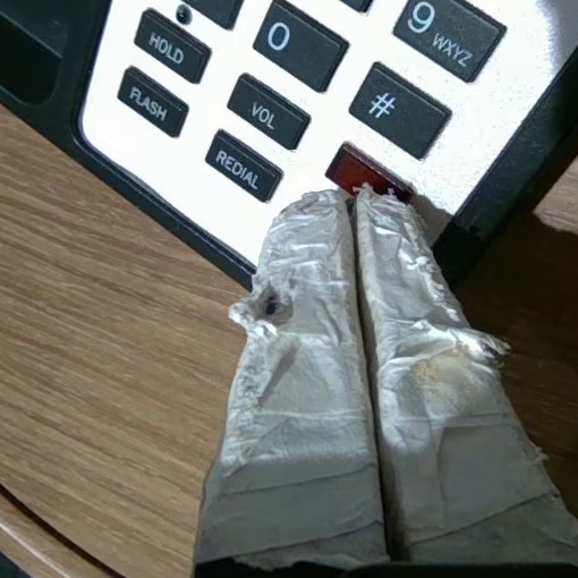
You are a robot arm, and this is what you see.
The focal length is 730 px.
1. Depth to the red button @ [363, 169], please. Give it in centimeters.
11.7 centimeters.
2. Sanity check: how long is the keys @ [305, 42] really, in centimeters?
1.4 centimeters.
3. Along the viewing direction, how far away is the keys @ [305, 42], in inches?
4.5 inches.
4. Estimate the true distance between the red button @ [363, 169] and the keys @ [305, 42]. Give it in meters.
0.022 meters.
